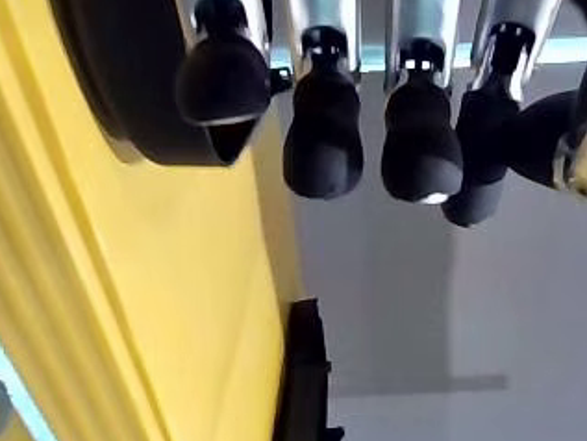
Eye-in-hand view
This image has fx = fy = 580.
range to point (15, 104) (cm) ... 20.2
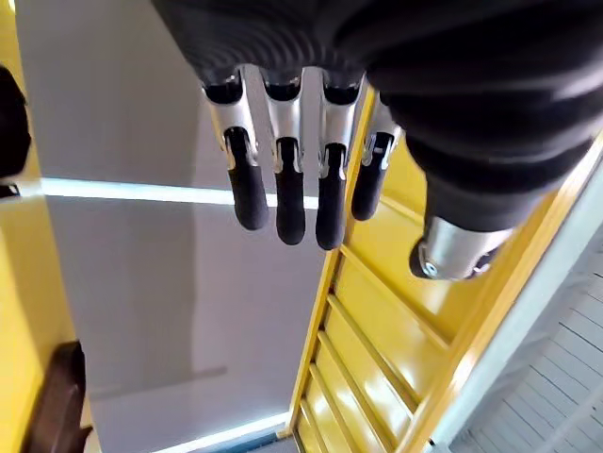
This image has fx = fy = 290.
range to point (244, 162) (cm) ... 12.7
